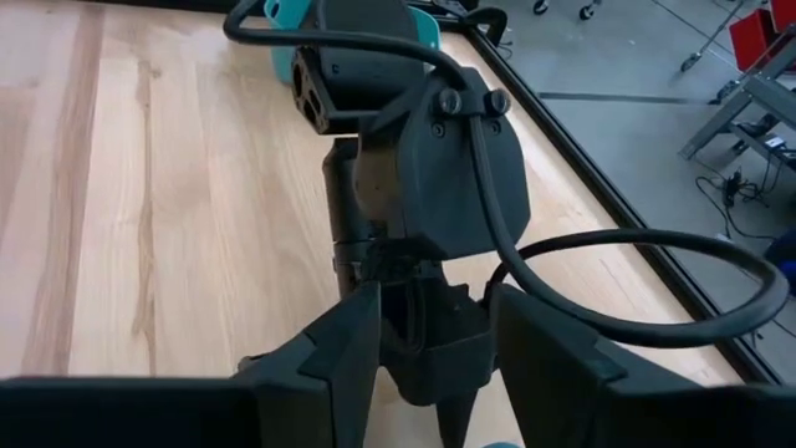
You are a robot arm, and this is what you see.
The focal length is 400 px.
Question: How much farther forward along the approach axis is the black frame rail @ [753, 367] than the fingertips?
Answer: About 215 mm along the axis.

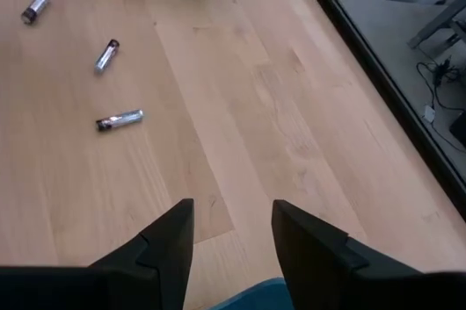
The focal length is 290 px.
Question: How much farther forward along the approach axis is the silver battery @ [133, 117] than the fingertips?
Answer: About 171 mm along the axis.

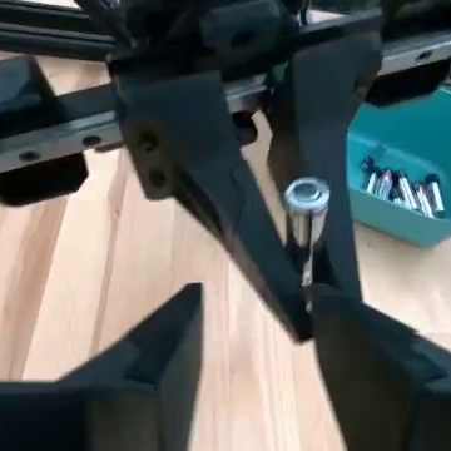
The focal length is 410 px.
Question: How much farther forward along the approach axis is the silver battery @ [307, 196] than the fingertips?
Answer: About 8 mm along the axis.

